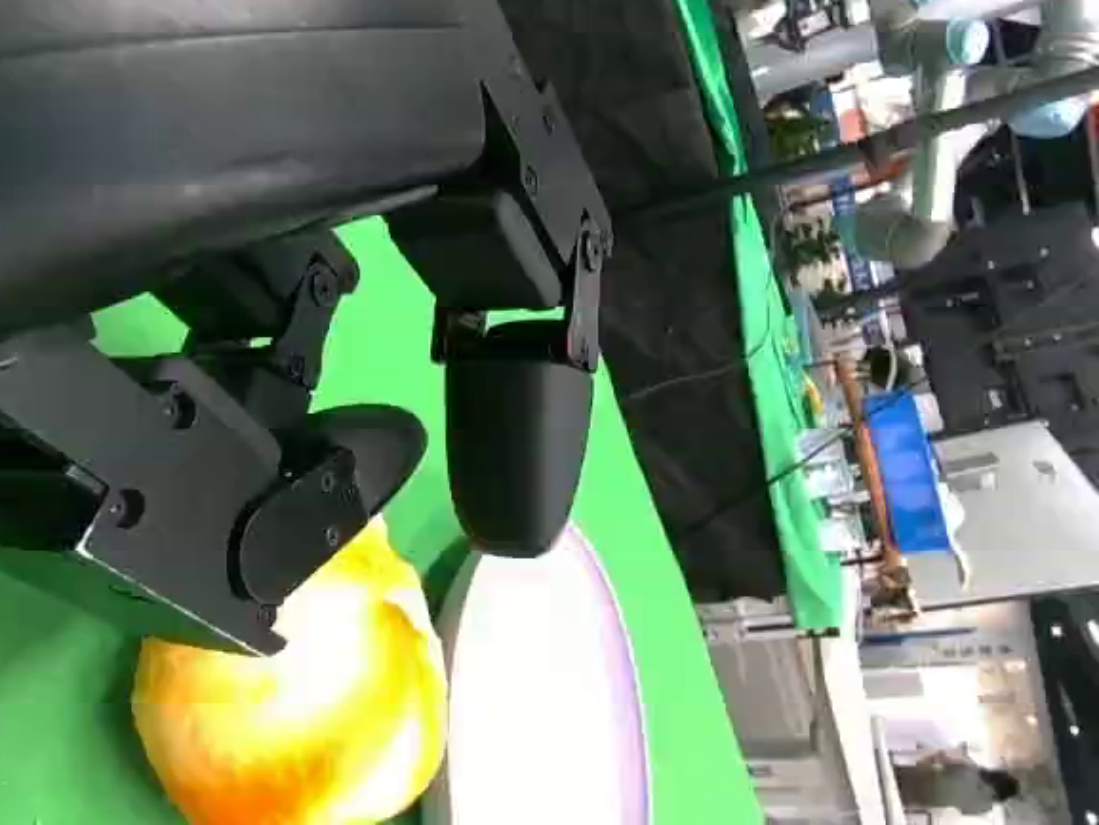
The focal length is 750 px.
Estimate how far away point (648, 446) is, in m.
1.09
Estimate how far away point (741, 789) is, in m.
0.67
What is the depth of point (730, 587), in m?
1.13
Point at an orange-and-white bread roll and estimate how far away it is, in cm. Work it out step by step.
Location: (313, 734)
Opposite edges: (162, 784), (437, 639)
Span in the image = sqrt((437 - 162)^2 + (784 - 639)^2) = 311 px
True span: about 7.2 cm
Depth = focal length * true span / span in the image = 750 * 7.2 / 311 = 17.4 cm
